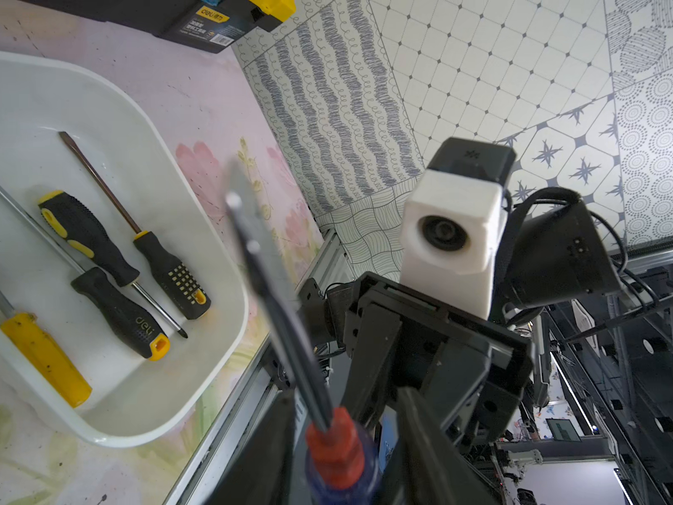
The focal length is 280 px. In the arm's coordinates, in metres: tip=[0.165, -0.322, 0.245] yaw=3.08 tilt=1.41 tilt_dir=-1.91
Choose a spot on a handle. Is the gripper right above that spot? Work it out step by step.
Handle: at (70, 218)
Going straight down, the gripper lands at: (31, 472)
Offset right in the image ≈ -0.077 m, after correcting for the viewing angle (in raw pixels, the point is right of the landing spot)
Offset up in the image ≈ 0.135 m
Image right, in the arm's axes = (cos(yaw), sin(yaw)) = (cos(3.08), sin(3.08)) = (-0.998, 0.062)
Image up, in the arm's axes = (-sin(yaw), cos(yaw)) = (-0.062, -0.998)
Move = offset right · image right + offset up · image up = -0.077 · (-0.998, 0.062) + 0.135 · (-0.062, -0.998) = (0.068, -0.140) m
Goal = tip + move = (0.165, -0.322) + (0.068, -0.140) = (0.233, -0.462) m
Distance to move = √(0.068² + (-0.140)²) = 0.156 m
Lined up (within 0.02 m)? 0.156 ≥ 0.02, so no
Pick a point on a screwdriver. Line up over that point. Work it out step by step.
Screwdriver: at (173, 277)
Going straight down, the gripper lands at: (31, 472)
Offset right in the image ≈ 0.011 m
Offset up in the image ≈ 0.143 m
Image right, in the arm's axes = (cos(yaw), sin(yaw)) = (cos(3.08), sin(3.08)) = (-0.998, 0.062)
Image up, in the arm's axes = (-sin(yaw), cos(yaw)) = (-0.062, -0.998)
Move = offset right · image right + offset up · image up = 0.011 · (-0.998, 0.062) + 0.143 · (-0.062, -0.998) = (-0.020, -0.142) m
Goal = tip + move = (0.165, -0.322) + (-0.020, -0.142) = (0.145, -0.464) m
Distance to move = √((-0.020)² + (-0.142)²) = 0.143 m
Lined up already (within 0.02 m)? 0.143 ≥ 0.02, so no
